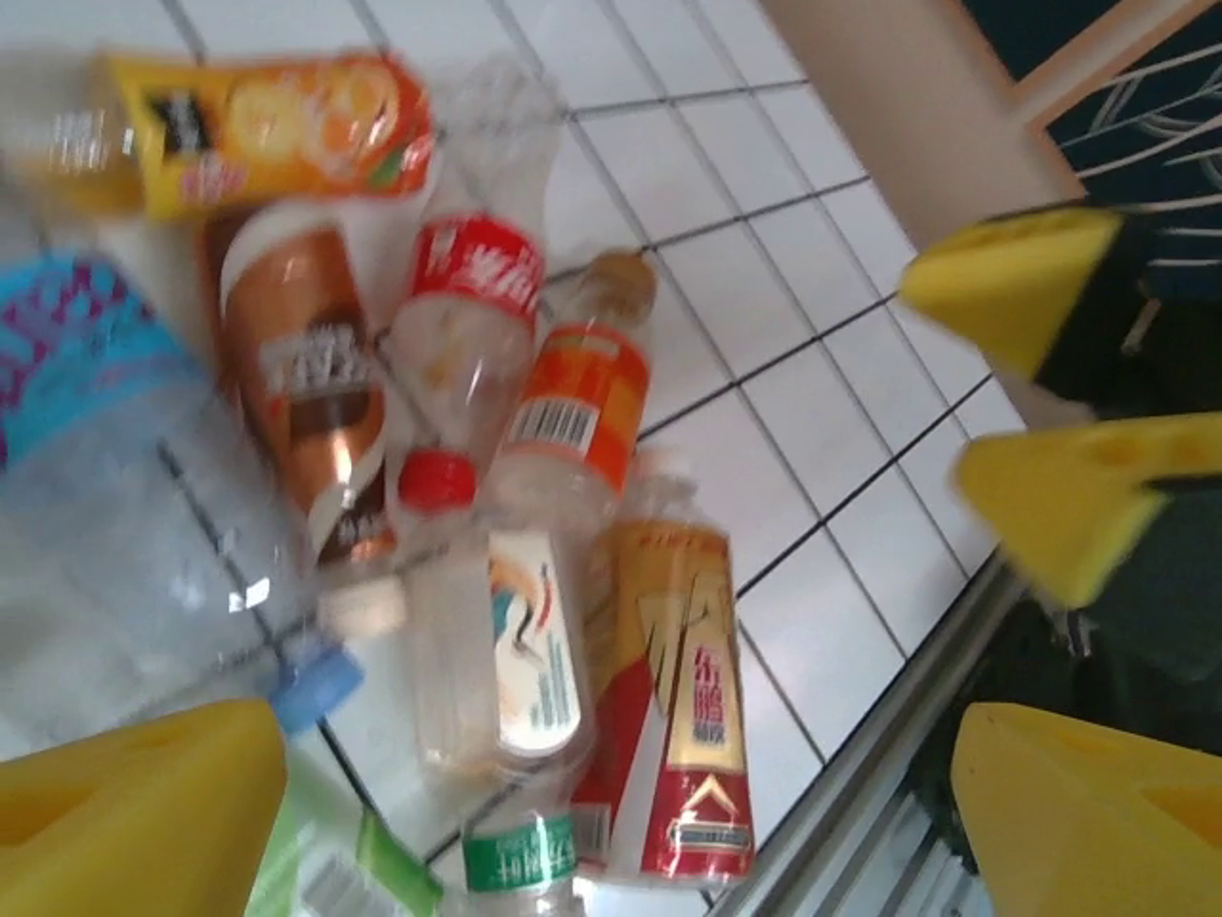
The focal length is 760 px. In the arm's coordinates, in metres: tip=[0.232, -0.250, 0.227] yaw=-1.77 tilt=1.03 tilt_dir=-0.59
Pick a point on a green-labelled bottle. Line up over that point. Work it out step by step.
Green-labelled bottle: at (510, 856)
Spot straight below the gripper: (306, 787)
Error right in the picture ~ 0.070 m
Error up in the picture ~ -0.019 m
Picture right, in the arm's axes = (cos(yaw), sin(yaw)) = (cos(-1.77), sin(-1.77)) = (-0.198, -0.980)
Picture up, in the arm's axes = (-sin(yaw), cos(yaw)) = (0.980, -0.198)
Move = error right * picture right + error up * picture up = 0.070 * (-0.198, -0.980) + (-0.019) * (0.980, -0.198) = (-0.032, -0.065) m
Goal = tip + move = (0.232, -0.250) + (-0.032, -0.065) = (0.200, -0.315) m
Length of the move = sqrt((-0.032)**2 + (-0.065)**2) = 0.072 m
Lined up already (within 0.02 m)? 0.072 >= 0.02, so no
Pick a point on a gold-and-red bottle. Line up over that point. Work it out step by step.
Gold-and-red bottle: at (674, 705)
Spot straight below the gripper: (306, 787)
Error right in the picture ~ 0.125 m
Error up in the picture ~ 0.032 m
Picture right, in the arm's axes = (cos(yaw), sin(yaw)) = (cos(-1.77), sin(-1.77)) = (-0.198, -0.980)
Picture up, in the arm's axes = (-sin(yaw), cos(yaw)) = (0.980, -0.198)
Move = error right * picture right + error up * picture up = 0.125 * (-0.198, -0.980) + 0.032 * (0.980, -0.198) = (0.007, -0.129) m
Goal = tip + move = (0.232, -0.250) + (0.007, -0.129) = (0.239, -0.379) m
Length of the move = sqrt(0.007**2 + (-0.129)**2) = 0.129 m
Lined up already (within 0.02 m)? 0.129 >= 0.02, so no
